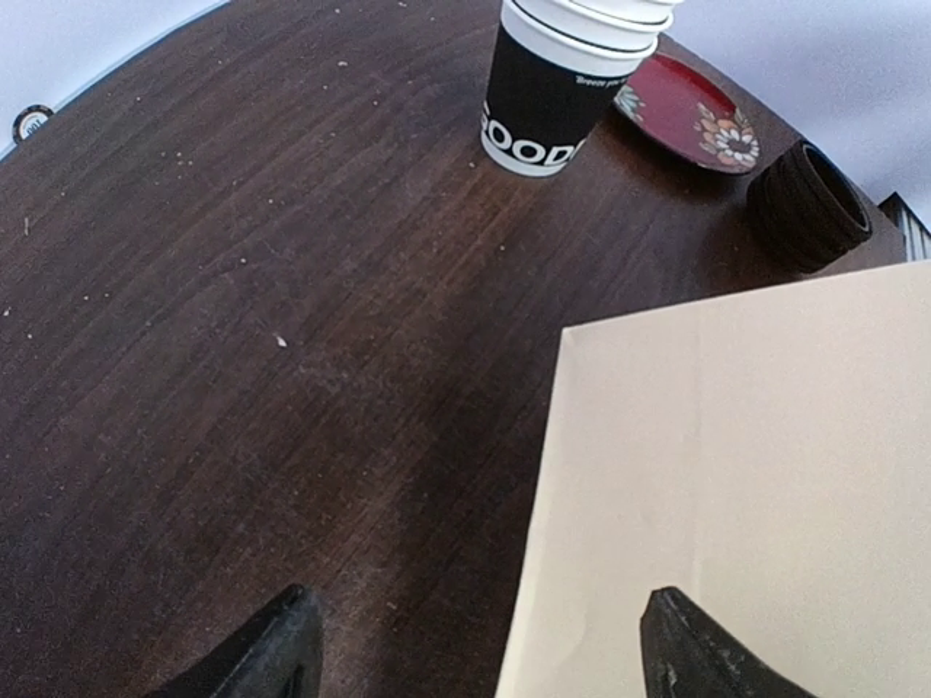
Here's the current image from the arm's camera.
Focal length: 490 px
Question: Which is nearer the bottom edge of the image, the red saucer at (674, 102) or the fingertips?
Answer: The fingertips

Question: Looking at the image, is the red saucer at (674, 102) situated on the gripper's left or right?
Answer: right

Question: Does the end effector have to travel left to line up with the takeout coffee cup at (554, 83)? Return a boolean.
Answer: False

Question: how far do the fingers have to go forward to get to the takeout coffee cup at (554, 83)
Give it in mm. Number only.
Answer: 196

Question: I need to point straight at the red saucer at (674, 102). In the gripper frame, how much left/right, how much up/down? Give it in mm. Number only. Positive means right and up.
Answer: (166, 145)

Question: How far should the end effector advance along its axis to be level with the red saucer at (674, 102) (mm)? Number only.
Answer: 363

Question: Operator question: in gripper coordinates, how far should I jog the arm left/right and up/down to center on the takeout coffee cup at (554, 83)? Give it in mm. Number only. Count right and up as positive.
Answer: (36, 126)

